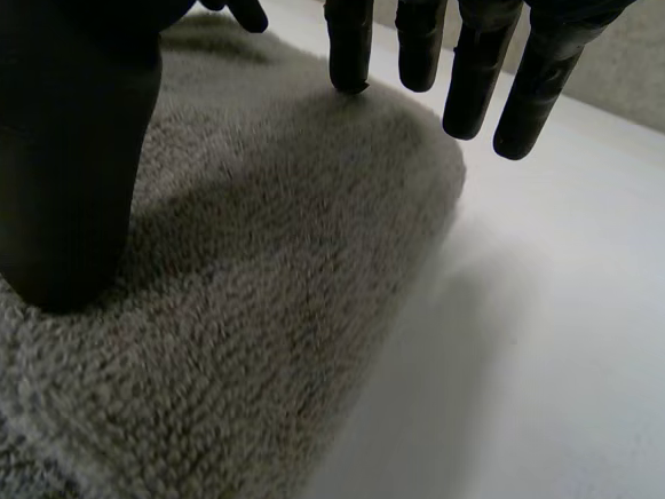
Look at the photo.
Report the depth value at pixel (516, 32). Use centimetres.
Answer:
60.9 cm.
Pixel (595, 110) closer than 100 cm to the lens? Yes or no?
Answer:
Yes
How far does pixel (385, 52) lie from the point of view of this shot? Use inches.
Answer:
That's 24.0 in.
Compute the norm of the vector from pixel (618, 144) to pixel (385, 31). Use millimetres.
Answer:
I get 381 mm.
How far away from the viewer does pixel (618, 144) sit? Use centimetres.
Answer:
Somewhere near 48.6 cm.
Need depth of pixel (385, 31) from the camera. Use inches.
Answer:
27.3 in.
